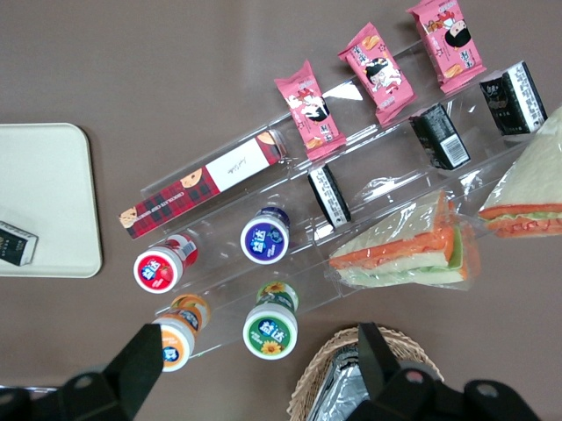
**what is distance between point (408,288) and point (41,400)
In centimeters, please. Digits only.**
54.1

**Estimate how far point (542,334) lies from point (393,383) in the physical scene. In centimeters, please. Digits only.**
62.4

**Is point (463,110) more in the foreground than point (78,364)? (Y/N)**
Y

**I need to know which is nearer the camera, point (255,164) or point (393,383).**
point (393,383)

